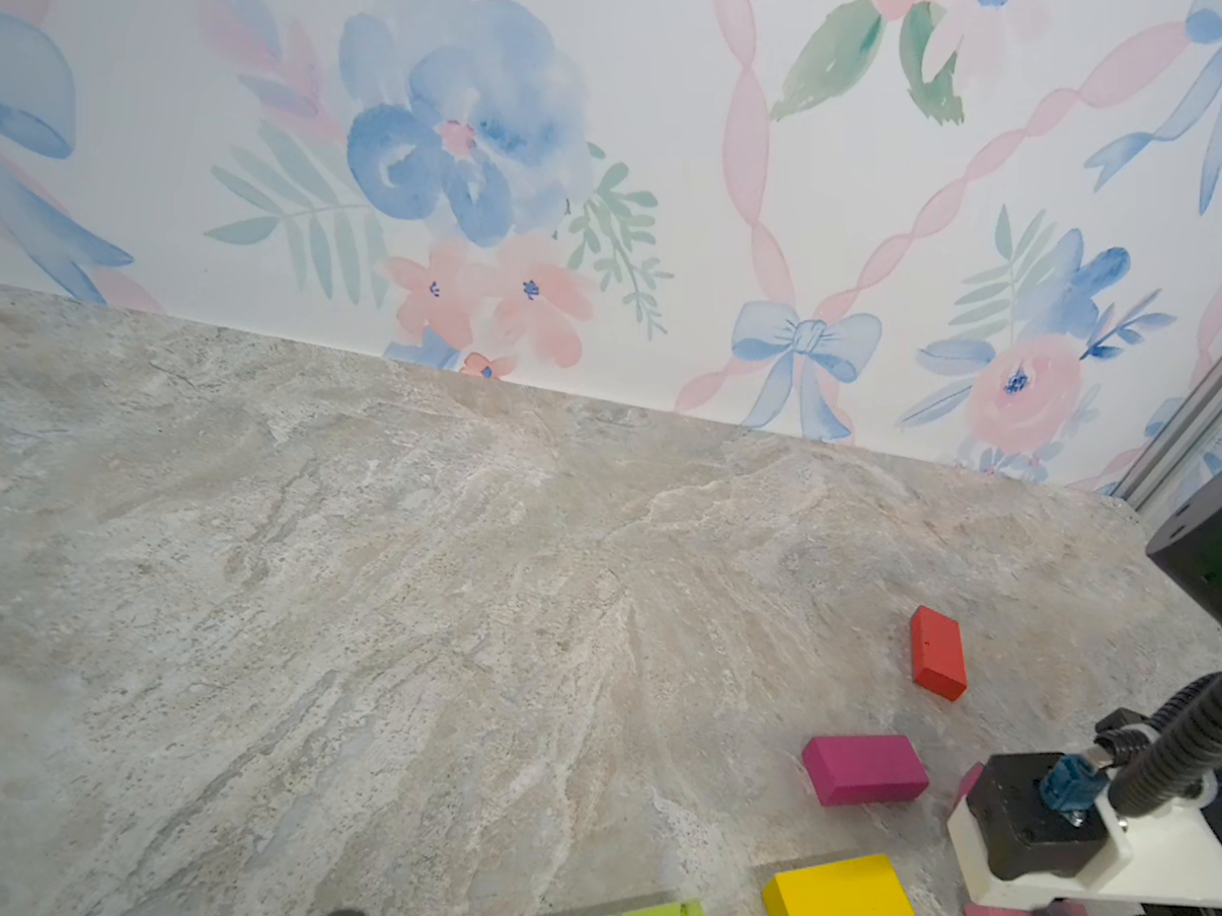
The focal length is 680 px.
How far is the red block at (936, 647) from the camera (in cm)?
43.5
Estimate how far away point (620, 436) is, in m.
0.50
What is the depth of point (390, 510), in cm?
36.4
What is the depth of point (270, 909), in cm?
21.9
